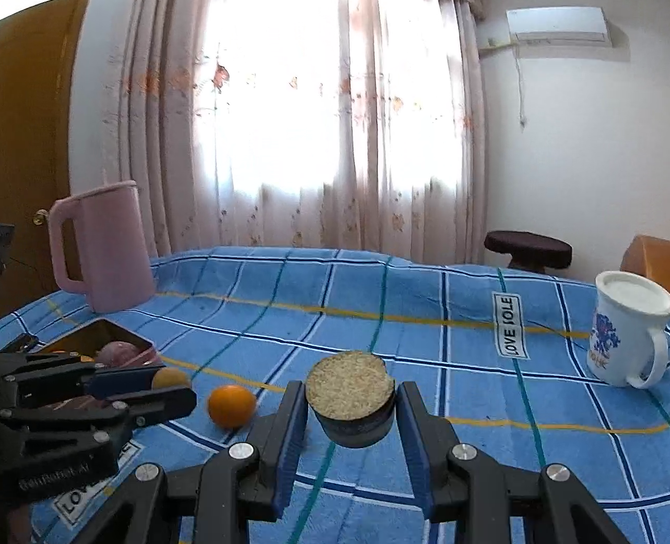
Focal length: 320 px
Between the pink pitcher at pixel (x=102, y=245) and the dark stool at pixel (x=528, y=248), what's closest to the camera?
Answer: The pink pitcher.
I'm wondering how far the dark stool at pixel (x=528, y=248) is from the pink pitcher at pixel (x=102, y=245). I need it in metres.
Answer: 1.953 m.
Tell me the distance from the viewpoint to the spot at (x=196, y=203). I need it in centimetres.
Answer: 107.8 cm.
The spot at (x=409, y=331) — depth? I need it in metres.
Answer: 0.349 m.
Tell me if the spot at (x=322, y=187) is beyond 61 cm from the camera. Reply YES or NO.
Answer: YES.
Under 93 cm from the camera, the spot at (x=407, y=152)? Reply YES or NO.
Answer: NO.
